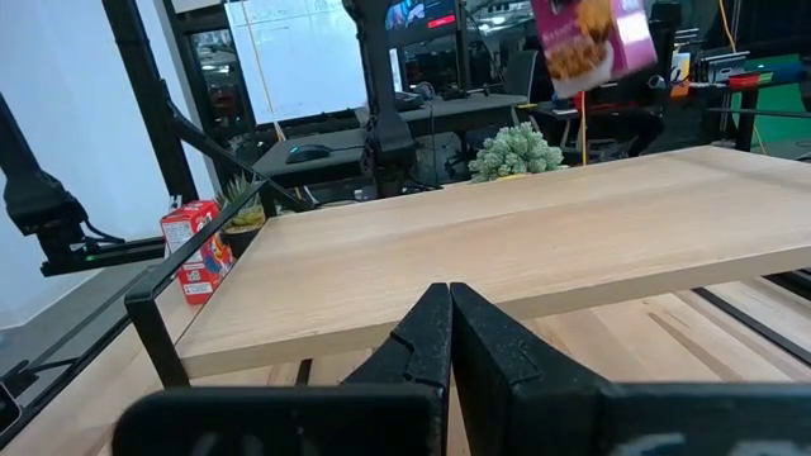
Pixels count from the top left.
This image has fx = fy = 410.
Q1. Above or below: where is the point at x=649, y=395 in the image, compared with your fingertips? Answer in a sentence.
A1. In the image, the point at x=649, y=395 is below the fingertips.

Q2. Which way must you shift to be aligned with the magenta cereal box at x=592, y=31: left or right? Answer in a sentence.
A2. Measured against the claw, the magenta cereal box at x=592, y=31 lies right.

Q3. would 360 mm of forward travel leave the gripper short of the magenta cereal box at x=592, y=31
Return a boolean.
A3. false

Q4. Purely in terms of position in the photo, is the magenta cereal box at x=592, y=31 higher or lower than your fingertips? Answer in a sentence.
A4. In the photo, the magenta cereal box at x=592, y=31 appears higher than the fingertips.

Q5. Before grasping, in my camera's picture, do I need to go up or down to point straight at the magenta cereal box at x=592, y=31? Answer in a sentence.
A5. Aiming the end effector at the magenta cereal box at x=592, y=31 requires, in the camera image, a move up.

